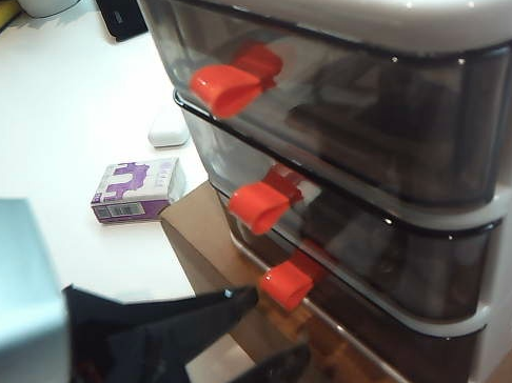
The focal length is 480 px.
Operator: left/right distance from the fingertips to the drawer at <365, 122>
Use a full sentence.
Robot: Centering the tool tip on the drawer at <365, 122> calls for a sideways translation of 4.8 cm to the right.
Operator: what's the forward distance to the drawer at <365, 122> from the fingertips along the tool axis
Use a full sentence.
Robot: Along where the gripper points, the separation between its tips and the drawer at <365, 122> is 4.5 cm.
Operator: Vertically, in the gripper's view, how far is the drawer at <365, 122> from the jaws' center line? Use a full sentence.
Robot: In the wrist view, the vertical jog that puts the tool tip in line with the drawer at <365, 122> is 2.8 cm up.
